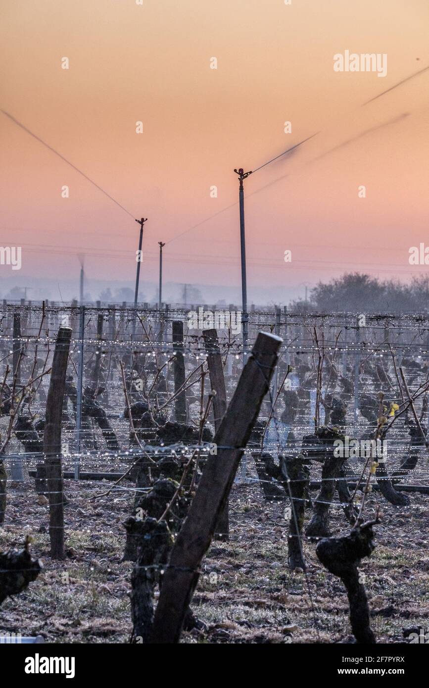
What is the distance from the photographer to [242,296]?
11.8m

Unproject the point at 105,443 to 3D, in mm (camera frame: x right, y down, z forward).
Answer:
(-1919, 1741, 12375)

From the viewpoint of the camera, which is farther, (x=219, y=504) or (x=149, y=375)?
(x=149, y=375)

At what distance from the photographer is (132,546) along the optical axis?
6.40 meters

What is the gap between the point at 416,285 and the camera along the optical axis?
79.7 metres

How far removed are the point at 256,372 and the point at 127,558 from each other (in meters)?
3.47

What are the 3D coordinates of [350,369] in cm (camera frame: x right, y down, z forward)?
(437, 84, 2270)

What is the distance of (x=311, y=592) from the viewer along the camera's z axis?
5820 mm

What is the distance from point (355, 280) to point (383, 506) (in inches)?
2696

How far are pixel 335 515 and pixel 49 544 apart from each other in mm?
3389

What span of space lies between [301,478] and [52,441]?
2.50 meters

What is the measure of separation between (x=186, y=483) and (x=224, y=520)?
583 millimetres

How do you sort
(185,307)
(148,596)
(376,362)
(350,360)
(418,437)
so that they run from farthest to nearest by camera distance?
(185,307), (350,360), (376,362), (418,437), (148,596)

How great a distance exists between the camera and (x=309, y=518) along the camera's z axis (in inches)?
320

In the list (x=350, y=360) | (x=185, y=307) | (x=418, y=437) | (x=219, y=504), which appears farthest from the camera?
(x=185, y=307)

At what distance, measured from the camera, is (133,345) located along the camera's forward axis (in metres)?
10.8

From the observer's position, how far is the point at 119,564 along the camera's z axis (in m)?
6.43

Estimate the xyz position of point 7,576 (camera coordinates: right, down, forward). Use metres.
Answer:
(-1.22, 1.37, 4.14)

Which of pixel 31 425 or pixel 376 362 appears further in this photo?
pixel 376 362

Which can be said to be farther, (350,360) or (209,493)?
(350,360)

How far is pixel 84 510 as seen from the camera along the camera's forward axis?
843 cm

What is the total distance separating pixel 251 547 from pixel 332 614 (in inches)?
75.7

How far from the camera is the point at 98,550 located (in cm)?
684
